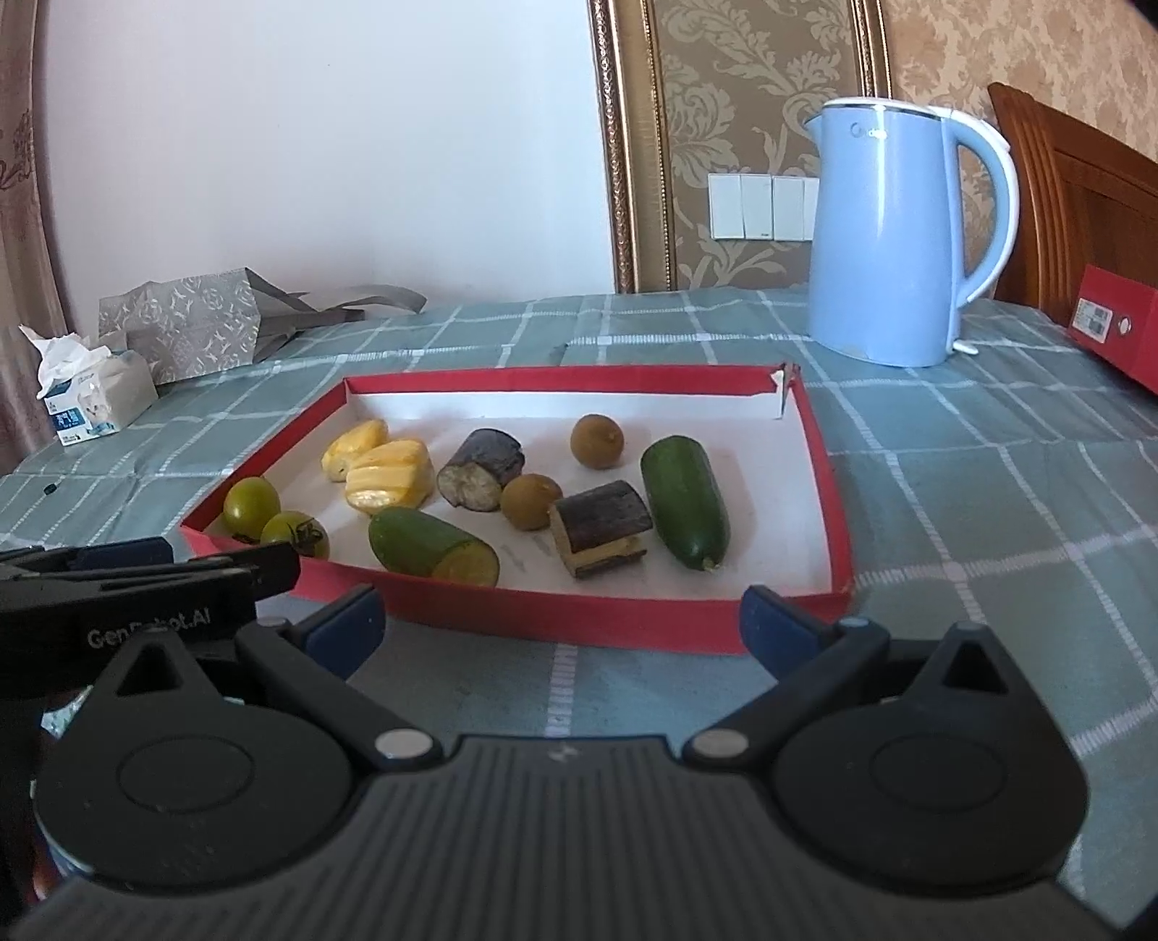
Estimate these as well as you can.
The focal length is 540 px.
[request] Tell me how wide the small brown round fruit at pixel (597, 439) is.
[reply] About 2.9 cm.
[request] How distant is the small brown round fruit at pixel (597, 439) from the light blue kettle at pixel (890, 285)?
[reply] About 30.2 cm.
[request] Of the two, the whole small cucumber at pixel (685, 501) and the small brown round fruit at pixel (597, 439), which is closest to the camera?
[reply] The whole small cucumber.
